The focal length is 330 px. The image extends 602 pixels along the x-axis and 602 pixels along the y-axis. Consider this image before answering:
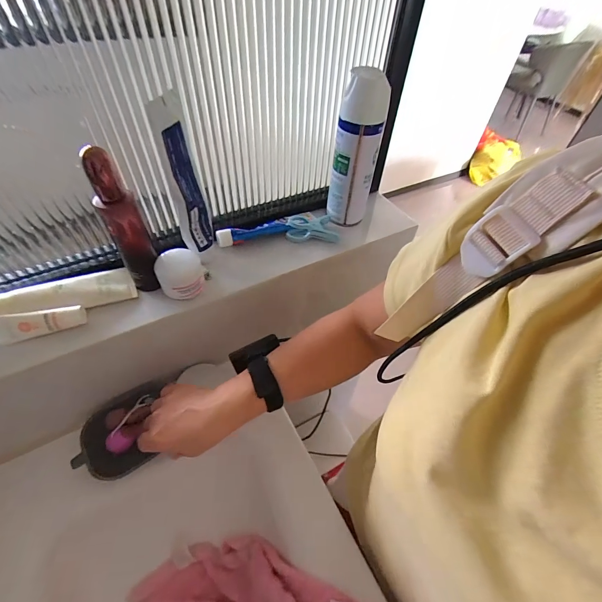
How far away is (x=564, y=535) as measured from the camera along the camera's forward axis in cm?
15.7

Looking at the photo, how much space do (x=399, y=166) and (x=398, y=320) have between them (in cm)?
185.4

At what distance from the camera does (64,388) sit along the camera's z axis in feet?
1.366

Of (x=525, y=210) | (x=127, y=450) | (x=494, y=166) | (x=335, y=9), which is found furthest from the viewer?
(x=494, y=166)

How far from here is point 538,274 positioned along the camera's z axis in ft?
0.599

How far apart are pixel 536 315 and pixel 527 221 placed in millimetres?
56

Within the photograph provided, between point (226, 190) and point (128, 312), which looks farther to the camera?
point (226, 190)

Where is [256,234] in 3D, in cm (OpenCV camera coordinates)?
(-6.9, -10.3, 50.7)

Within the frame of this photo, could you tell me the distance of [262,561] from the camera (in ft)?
1.359

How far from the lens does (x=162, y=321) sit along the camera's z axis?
1.401 feet

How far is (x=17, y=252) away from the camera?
1502mm

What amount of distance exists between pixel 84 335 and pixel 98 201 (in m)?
0.166

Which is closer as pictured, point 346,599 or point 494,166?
point 346,599

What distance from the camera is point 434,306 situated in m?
0.244

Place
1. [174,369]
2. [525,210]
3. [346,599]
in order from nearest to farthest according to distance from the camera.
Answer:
1. [525,210]
2. [346,599]
3. [174,369]

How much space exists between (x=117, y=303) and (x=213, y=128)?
0.277 meters

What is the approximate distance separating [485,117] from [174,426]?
2.345 meters

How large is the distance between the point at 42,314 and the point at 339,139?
1.432 ft

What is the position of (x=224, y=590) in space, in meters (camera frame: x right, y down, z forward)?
(-0.102, 0.386, 0.434)

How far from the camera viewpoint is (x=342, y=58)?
512mm

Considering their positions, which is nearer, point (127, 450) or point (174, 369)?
point (127, 450)

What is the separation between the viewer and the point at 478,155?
1.978 m

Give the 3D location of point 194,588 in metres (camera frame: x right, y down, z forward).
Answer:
(-0.143, 0.383, 0.435)
